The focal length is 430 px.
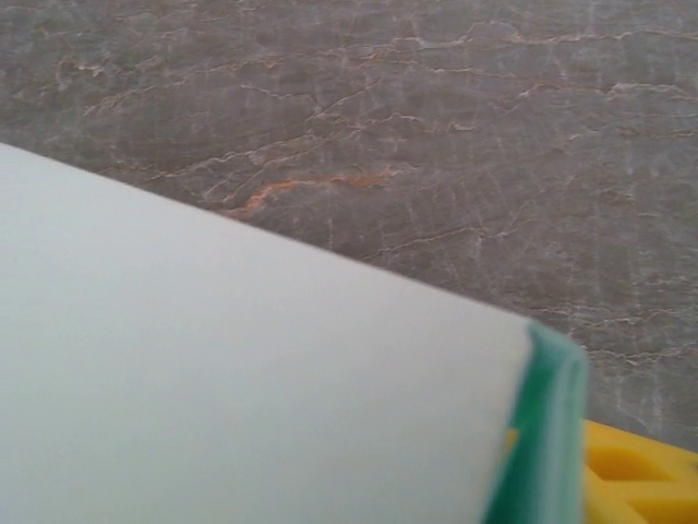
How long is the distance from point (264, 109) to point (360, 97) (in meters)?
0.061

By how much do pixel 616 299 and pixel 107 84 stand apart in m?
0.341

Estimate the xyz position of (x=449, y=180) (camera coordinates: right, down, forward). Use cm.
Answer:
(5.4, -4.4, 23.9)

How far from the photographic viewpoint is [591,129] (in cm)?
23.9

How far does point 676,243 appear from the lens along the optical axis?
0.214 m

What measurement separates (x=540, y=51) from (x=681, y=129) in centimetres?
9.0

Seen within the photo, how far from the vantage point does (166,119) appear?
0.904 feet

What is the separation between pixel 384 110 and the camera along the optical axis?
259 millimetres

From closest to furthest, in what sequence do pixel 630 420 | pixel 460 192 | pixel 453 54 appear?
pixel 630 420
pixel 460 192
pixel 453 54

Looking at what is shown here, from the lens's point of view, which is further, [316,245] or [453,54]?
[453,54]

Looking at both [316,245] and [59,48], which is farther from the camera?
[59,48]

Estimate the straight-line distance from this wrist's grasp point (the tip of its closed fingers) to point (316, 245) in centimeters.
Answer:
15.0

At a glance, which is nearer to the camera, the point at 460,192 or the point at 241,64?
the point at 460,192

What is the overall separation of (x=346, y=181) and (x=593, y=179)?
136 mm

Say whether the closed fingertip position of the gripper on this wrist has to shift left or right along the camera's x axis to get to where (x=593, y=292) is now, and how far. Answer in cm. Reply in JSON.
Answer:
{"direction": "right", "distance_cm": 12.0}

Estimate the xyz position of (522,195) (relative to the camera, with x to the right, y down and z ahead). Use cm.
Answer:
(9.2, -3.4, 23.1)

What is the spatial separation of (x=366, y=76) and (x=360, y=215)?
9.5cm

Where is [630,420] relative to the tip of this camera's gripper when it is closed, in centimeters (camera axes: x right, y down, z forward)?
(12.6, 3.9, 9.9)

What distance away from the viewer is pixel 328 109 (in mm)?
263

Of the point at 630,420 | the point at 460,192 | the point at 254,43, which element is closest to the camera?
the point at 630,420

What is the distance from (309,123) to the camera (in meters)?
0.262

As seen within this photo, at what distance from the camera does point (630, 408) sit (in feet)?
0.635

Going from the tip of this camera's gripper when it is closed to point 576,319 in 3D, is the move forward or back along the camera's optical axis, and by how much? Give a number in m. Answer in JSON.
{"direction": "forward", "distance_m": 0.115}

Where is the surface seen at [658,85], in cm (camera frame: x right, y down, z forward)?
(17.5, -9.9, 24.3)

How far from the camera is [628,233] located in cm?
21.9

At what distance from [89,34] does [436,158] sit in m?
0.270

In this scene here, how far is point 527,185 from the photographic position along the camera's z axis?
0.233m
